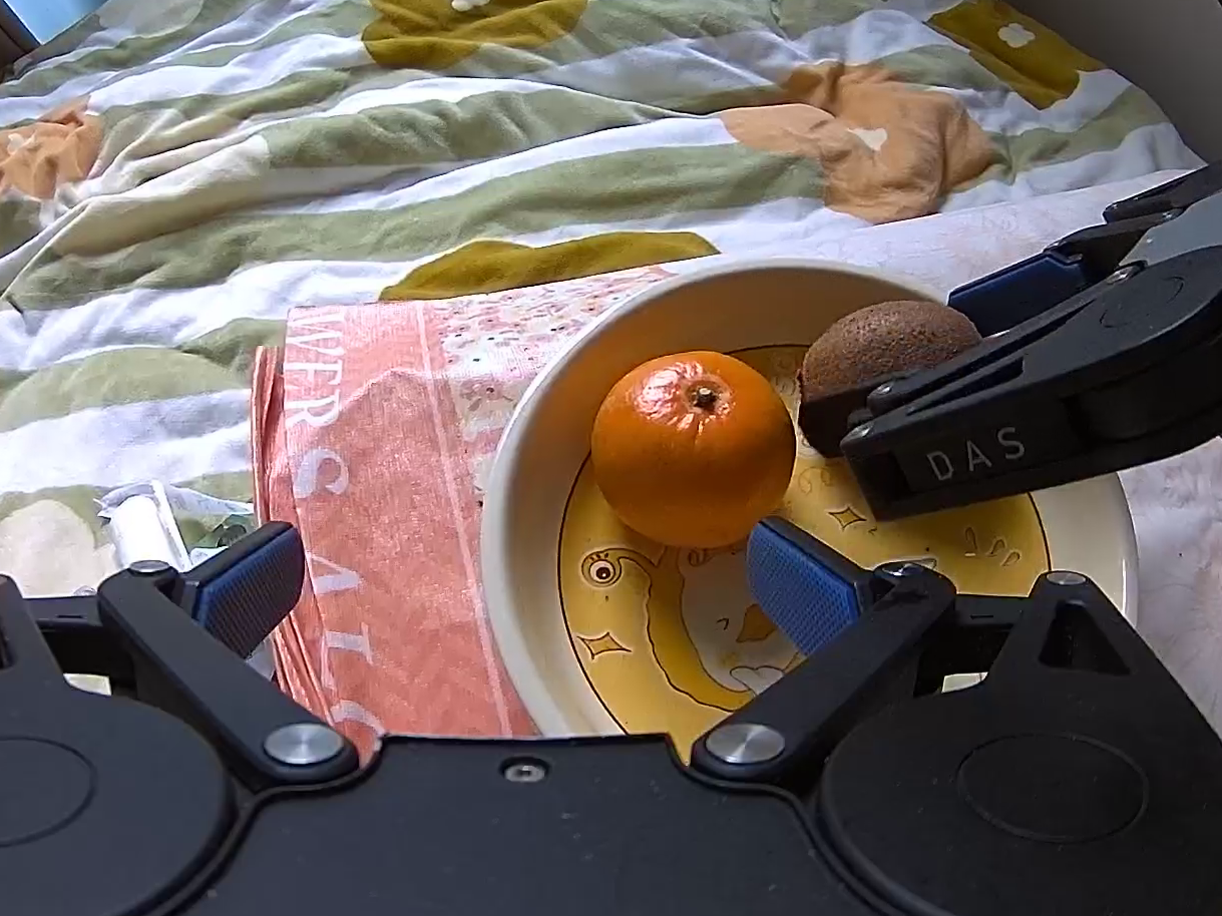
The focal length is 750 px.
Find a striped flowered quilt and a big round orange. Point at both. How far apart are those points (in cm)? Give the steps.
Striped flowered quilt: at (10, 295), depth ≈ 60.8 cm
Big round orange: at (695, 444), depth ≈ 18.8 cm
Gap in the image plane ≈ 55.7 cm
Depth gap = 60.8 - 18.8 = 42.0 cm
Distance = √(gap in the image plane² + depth gap²) = √(55.7² + 42.0²) = 69.8 cm
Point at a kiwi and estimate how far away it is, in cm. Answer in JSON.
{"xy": [884, 340], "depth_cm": 21.0}
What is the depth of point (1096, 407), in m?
0.090
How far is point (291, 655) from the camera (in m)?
0.189
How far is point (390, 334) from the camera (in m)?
0.304
